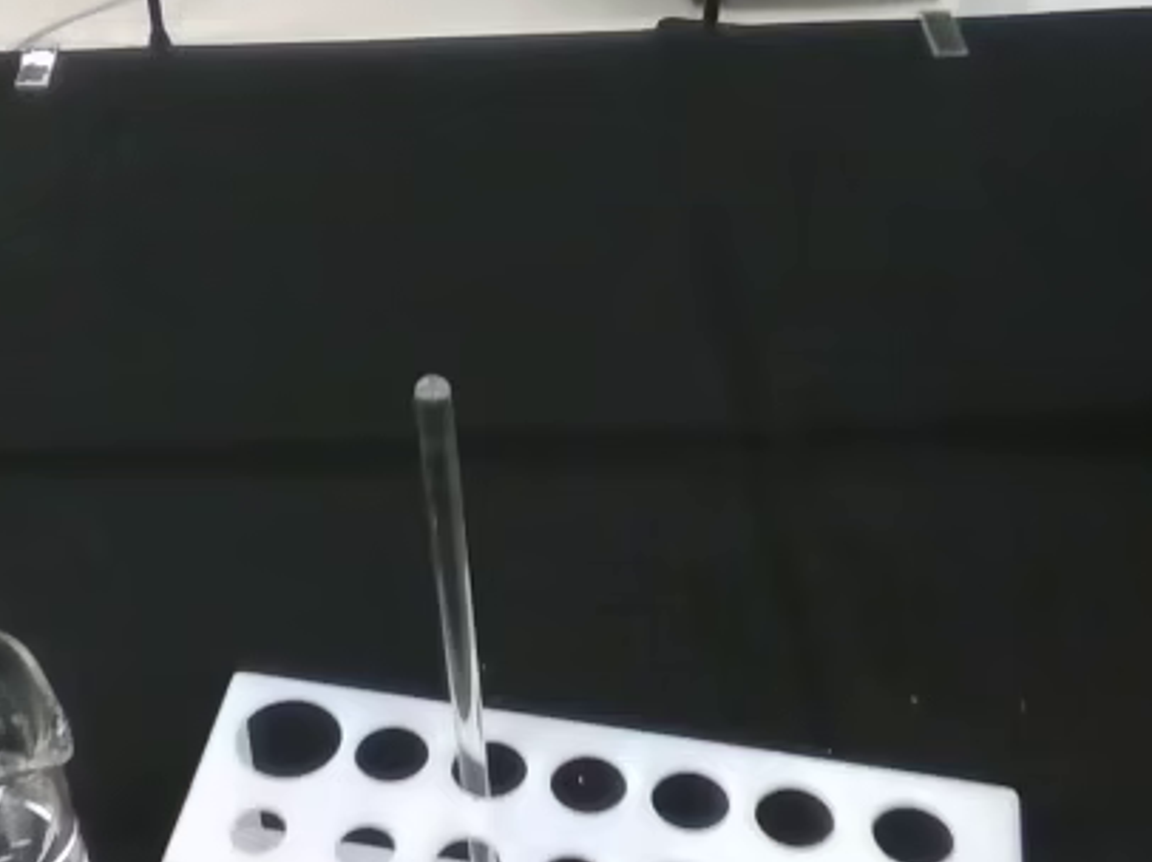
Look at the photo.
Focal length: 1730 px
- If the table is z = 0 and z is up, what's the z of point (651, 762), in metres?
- approx. 0.089 metres
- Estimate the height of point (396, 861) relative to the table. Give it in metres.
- approx. 0.089 metres
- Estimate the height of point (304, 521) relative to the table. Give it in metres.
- approx. 0.000 metres
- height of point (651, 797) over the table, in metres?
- approx. 0.088 metres
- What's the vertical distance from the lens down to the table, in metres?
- approx. 0.486 metres
